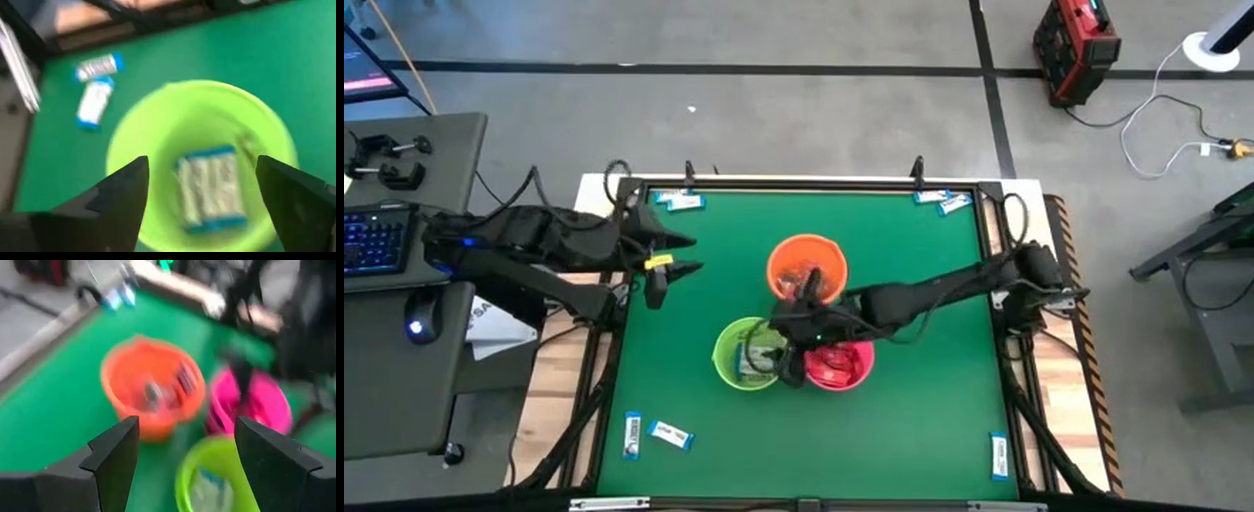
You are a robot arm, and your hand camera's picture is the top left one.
Can you tell how far the lime green bucket at pixel (199, 119) is from the camera? No need to be exact.
=> Close to 25 cm.
What's the camera's distance to the blue-and-white candy at pixel (210, 188)? No need to be exact.
=> 25 cm or so.
What's the depth of the spot at pixel (172, 101) in this frame? No need to be exact.
=> Around 23 cm.
What is the direct line distance between the blue-and-white candy at pixel (210, 188) and the lime green bucket at pixel (199, 119)? No need to be exact.
=> Just about 8 cm.
Of the spot at pixel (72, 110) and the spot at pixel (76, 183), which lies nearer to the camera?
=> That would be the spot at pixel (76, 183).
In this image, which is closer: the spot at pixel (6, 54) or the spot at pixel (8, 69)?
=> The spot at pixel (6, 54) is in front.
Find the distance between the spot at pixel (328, 133) and the camera. No need to be exact.
=> Around 27 cm.
